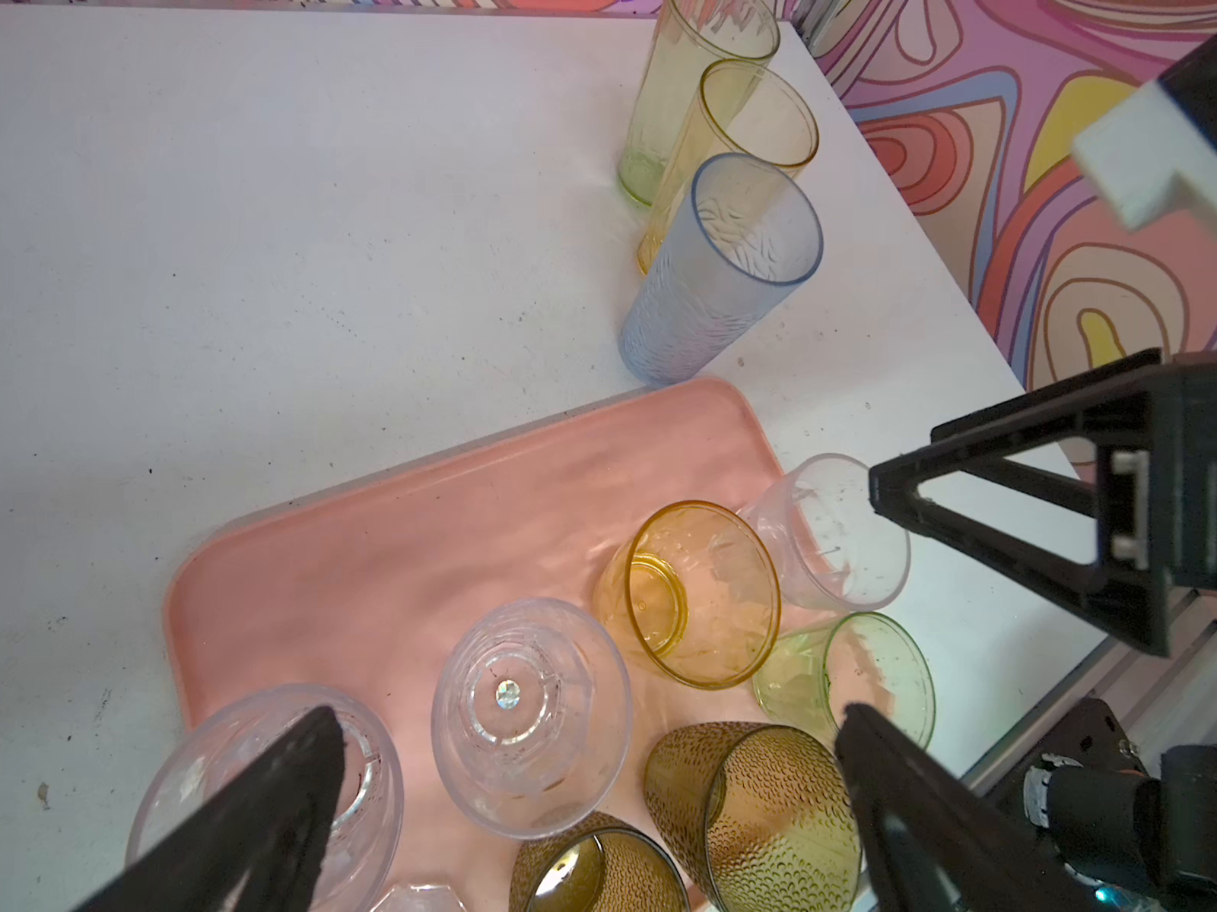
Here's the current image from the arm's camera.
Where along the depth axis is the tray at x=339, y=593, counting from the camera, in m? Depth: 0.279 m.
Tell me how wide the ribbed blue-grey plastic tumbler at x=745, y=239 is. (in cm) Around 7.2 cm, I'd say.
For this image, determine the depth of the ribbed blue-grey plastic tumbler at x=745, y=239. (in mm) Its depth is about 334 mm.
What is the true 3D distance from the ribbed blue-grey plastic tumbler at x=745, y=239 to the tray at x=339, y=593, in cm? I get 31.7 cm.
